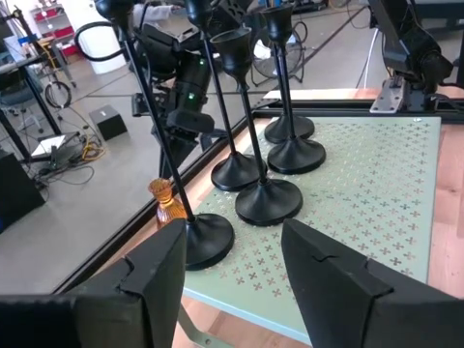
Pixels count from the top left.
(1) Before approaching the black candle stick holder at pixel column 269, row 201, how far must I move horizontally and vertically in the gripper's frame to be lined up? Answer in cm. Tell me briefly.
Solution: Move 5.0 centimeters right and 7.1 centimeters down.
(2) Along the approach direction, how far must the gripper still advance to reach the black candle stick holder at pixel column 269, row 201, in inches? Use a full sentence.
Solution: Along the gripper's pointing direction, the black candle stick holder at pixel column 269, row 201 lies ahead of the fingertips by 7.1 inches.
